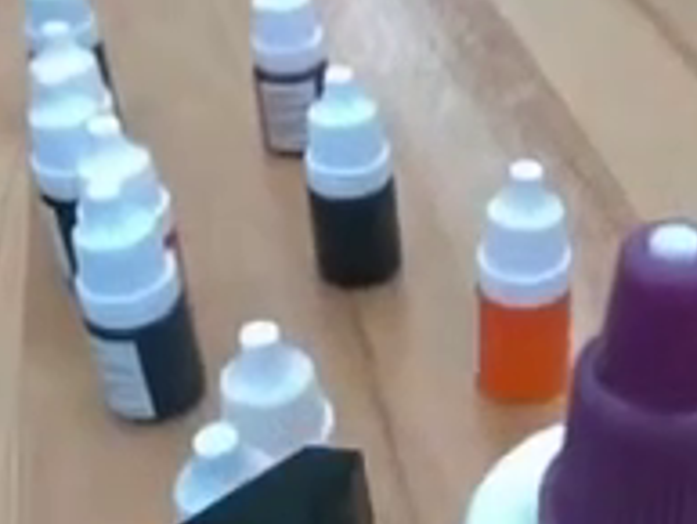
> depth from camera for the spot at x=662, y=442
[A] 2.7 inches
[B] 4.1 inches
A
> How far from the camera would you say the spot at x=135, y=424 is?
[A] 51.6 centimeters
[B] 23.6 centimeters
B
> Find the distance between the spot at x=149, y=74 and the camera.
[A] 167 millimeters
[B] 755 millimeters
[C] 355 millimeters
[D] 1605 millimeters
C
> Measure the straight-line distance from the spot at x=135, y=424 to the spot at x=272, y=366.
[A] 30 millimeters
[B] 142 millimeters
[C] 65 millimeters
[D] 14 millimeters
C
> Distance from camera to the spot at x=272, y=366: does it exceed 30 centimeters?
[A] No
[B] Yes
A
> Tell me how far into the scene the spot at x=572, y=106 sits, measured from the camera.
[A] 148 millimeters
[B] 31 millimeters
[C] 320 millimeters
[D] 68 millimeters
C
